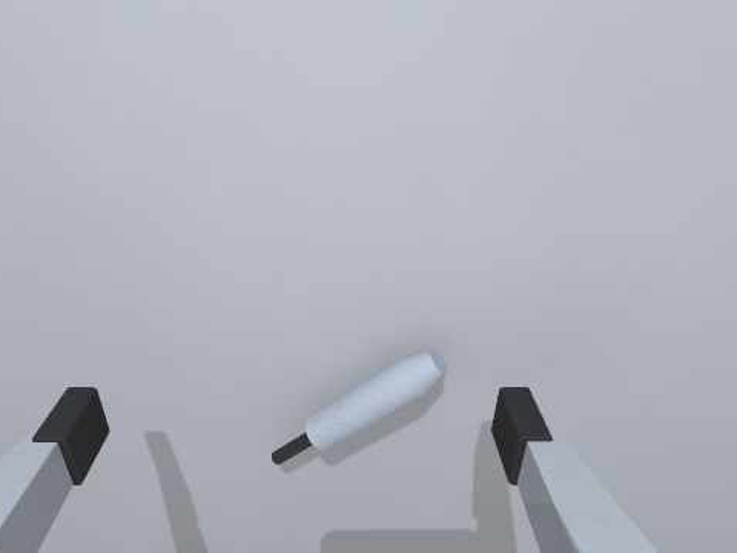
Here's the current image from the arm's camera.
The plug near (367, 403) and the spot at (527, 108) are 3.0 inches apart.
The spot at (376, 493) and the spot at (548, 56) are 5.3 inches apart.
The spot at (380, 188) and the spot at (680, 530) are 6.2 inches apart.
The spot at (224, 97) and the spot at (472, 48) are 1.8 inches apart.
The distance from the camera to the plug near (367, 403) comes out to 4.9 inches.
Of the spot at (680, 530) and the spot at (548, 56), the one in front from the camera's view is the spot at (548, 56).
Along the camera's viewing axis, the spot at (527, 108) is 3.7 inches out.
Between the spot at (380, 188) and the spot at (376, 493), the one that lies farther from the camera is the spot at (376, 493).
